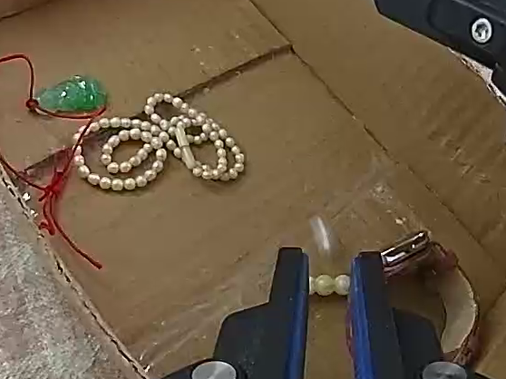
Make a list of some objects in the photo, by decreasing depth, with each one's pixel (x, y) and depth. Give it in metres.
- pearl necklace: [160, 138]; 0.217 m
- green jade pendant: [77, 94]; 0.212 m
- brown wristwatch: [417, 255]; 0.206 m

